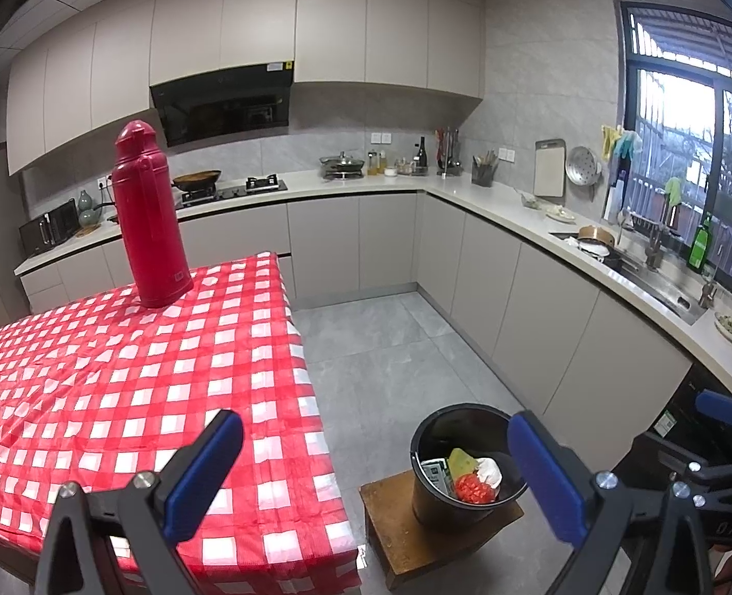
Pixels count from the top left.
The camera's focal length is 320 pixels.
Depth to the spot at pixel (510, 406), please. I need it in centimetres. 138.1
The spot at pixel (239, 300) and the spot at pixel (196, 168): which one is nearer to the camera? spot at pixel (239, 300)
Which is the more faraway one, the spot at pixel (409, 540) or the spot at pixel (292, 354)? spot at pixel (409, 540)
what is distance of the spot at pixel (359, 207) to the camera
I need it in centimetres. 187.9
Q: distance between the spot at pixel (239, 300) and the spot at pixel (292, 354), in centimetres? 20.0
